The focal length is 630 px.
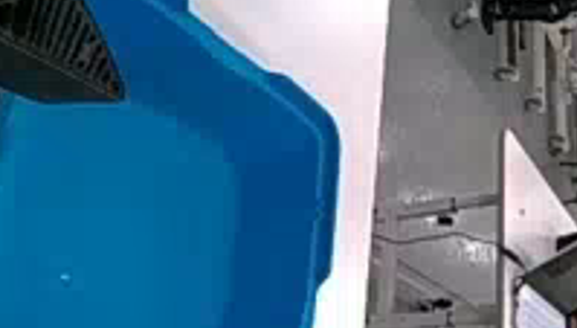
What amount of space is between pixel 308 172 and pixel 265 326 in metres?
0.113

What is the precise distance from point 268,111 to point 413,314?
100.6cm

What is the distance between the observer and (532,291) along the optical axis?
124.7 centimetres

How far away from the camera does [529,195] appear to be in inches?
53.79

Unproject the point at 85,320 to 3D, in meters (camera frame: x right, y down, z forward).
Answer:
(-0.113, 0.088, 0.355)

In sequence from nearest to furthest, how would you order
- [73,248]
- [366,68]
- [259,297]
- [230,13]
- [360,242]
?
[73,248]
[259,297]
[230,13]
[360,242]
[366,68]

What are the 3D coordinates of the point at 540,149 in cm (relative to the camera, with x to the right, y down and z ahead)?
(171.7, -9.8, 418.9)

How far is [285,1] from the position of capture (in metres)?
0.576

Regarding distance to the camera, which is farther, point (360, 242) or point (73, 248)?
point (360, 242)

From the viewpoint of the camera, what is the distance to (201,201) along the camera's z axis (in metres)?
0.445

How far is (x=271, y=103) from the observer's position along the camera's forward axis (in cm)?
42.9

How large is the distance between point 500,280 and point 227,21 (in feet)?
2.791

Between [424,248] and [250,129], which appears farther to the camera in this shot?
[424,248]

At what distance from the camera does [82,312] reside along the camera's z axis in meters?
0.353

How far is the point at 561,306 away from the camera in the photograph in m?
1.380

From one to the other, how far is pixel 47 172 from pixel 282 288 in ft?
0.554

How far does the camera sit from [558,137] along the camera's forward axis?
14.417ft

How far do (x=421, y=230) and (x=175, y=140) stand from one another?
2.218m

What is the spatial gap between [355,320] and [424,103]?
222.9cm

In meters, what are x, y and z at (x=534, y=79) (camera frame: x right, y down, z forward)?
(1.601, -0.543, 4.040)

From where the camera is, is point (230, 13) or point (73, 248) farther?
point (230, 13)

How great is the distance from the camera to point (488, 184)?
3.289 metres

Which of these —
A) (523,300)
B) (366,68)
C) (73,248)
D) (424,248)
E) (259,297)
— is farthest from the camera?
(424,248)
